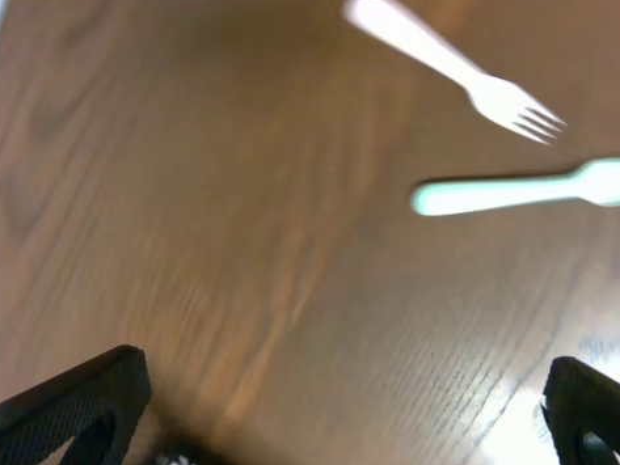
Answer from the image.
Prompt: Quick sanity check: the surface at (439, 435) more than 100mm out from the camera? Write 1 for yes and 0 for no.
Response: 1

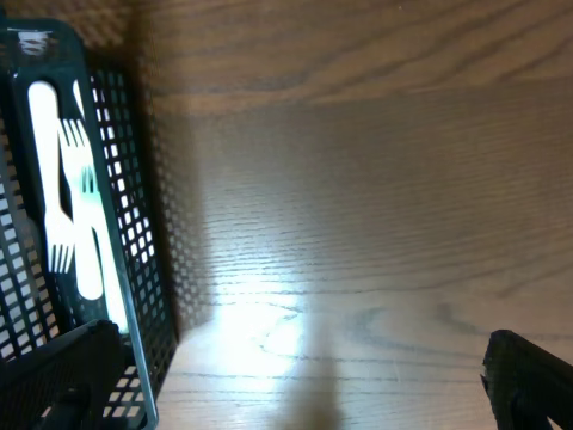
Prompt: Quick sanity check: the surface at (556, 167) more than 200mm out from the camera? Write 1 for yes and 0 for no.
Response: 1

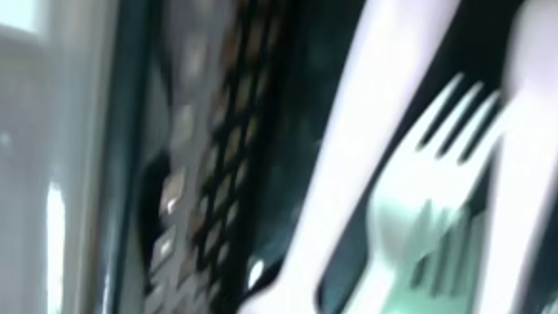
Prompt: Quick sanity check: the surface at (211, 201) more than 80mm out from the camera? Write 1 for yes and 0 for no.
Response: 1

